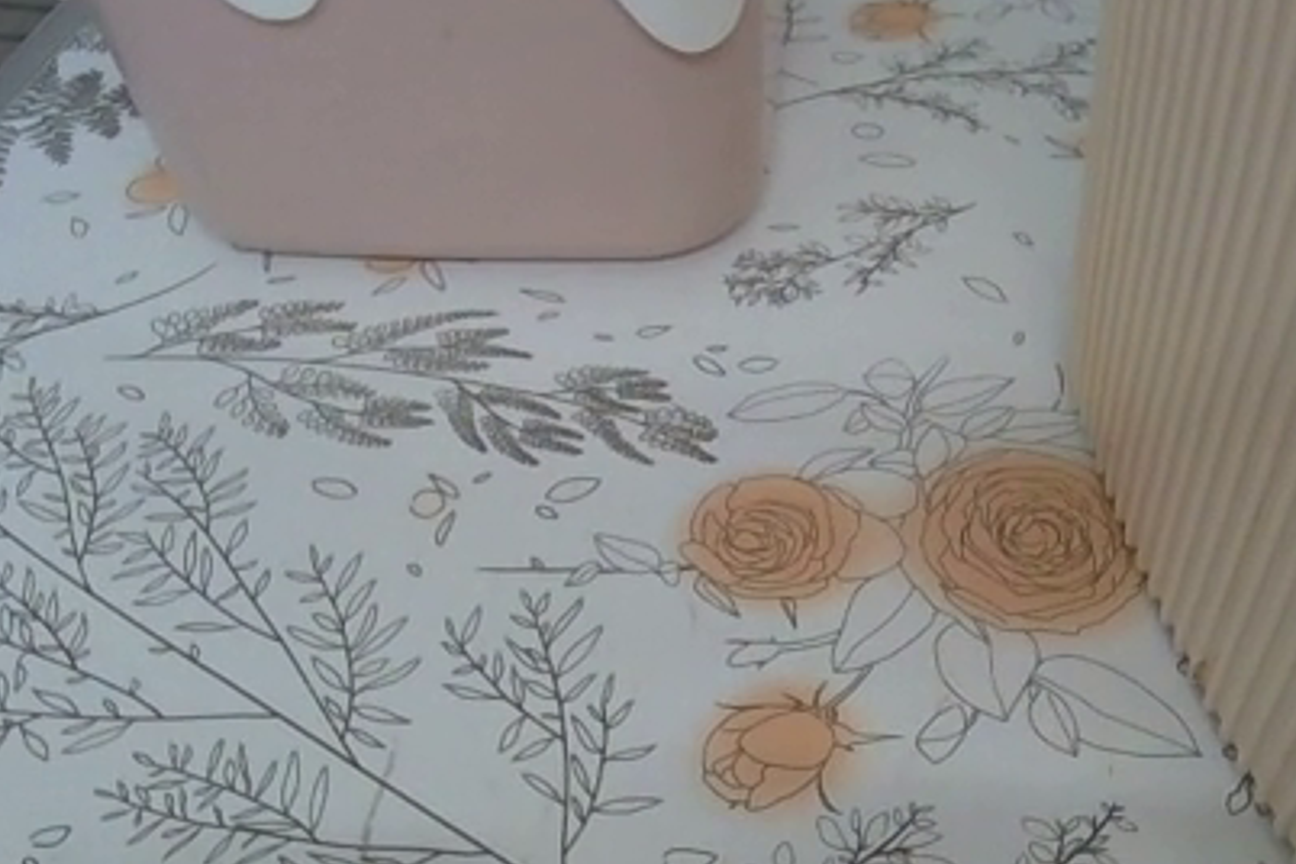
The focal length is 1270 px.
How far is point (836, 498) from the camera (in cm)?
20.9
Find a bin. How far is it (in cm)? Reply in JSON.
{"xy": [446, 46], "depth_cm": 20.6}
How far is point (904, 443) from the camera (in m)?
0.217
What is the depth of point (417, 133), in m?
0.221
